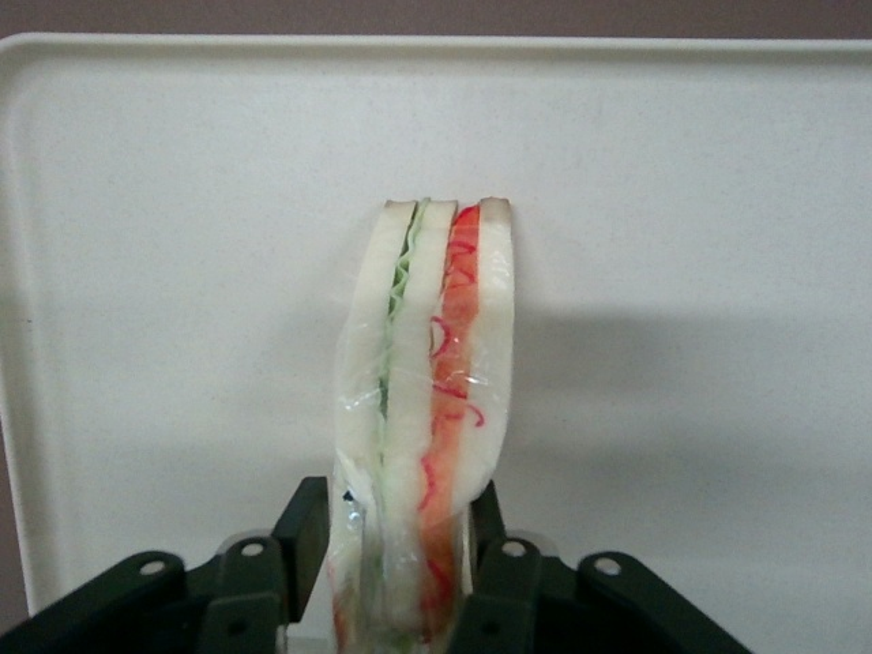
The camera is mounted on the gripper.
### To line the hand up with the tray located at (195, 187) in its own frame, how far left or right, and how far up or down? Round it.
left: 8 centimetres, up: 10 centimetres

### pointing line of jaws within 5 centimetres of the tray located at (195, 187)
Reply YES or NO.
NO

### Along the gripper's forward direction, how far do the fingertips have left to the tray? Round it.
around 5 centimetres

